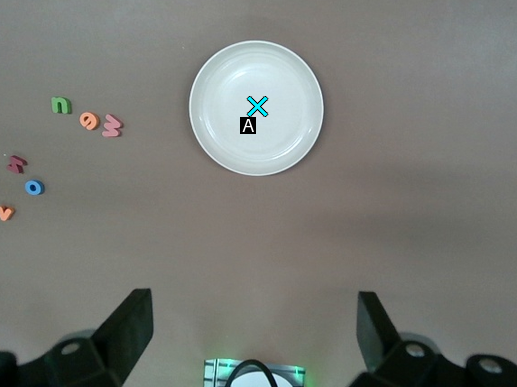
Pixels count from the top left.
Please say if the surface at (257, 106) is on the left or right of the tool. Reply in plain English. Left, that's it.
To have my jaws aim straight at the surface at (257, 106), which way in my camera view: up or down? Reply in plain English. That's a move up.
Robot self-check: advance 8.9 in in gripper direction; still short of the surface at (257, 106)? yes
